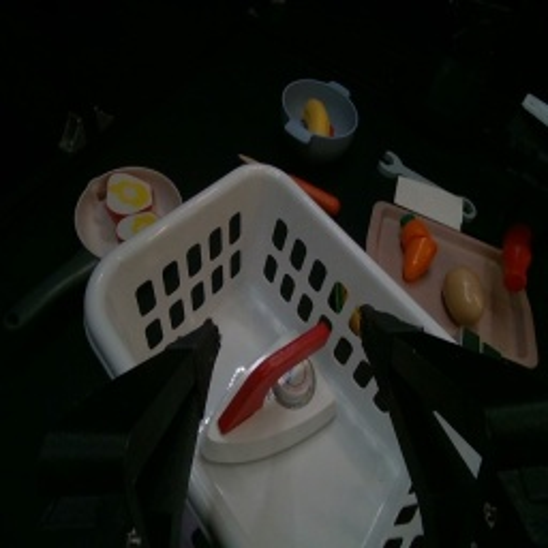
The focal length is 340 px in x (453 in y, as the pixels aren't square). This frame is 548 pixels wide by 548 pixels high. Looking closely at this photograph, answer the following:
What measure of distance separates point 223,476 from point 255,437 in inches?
1.68

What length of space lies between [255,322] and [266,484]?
0.131 meters

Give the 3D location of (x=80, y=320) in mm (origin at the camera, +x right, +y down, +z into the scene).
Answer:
(-218, 37, 372)

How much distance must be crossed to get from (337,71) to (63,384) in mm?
679

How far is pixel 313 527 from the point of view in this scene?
303 mm

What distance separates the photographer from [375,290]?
11.84 inches

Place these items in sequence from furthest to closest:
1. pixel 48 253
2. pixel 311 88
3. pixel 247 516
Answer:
pixel 311 88 → pixel 48 253 → pixel 247 516

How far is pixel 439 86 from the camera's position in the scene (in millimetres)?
647

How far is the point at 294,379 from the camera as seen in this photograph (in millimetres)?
322

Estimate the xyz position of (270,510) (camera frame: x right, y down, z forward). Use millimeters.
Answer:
(-4, 160, 304)

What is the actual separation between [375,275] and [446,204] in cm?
35.4

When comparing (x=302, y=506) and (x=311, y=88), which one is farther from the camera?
(x=311, y=88)

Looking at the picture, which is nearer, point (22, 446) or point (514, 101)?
point (22, 446)

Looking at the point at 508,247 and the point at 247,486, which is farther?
the point at 508,247

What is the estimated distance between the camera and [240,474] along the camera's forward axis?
12.32 inches

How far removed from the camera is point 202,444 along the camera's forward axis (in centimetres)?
30.6

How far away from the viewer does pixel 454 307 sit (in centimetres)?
45.3

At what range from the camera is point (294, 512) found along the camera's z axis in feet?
1.004

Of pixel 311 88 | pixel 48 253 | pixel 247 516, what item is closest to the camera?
pixel 247 516

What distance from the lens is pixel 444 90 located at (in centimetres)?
64.5

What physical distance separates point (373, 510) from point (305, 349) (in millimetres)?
137

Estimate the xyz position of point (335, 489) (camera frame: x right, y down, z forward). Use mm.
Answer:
(58, 153, 321)

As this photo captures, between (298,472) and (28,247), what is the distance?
1.239 feet
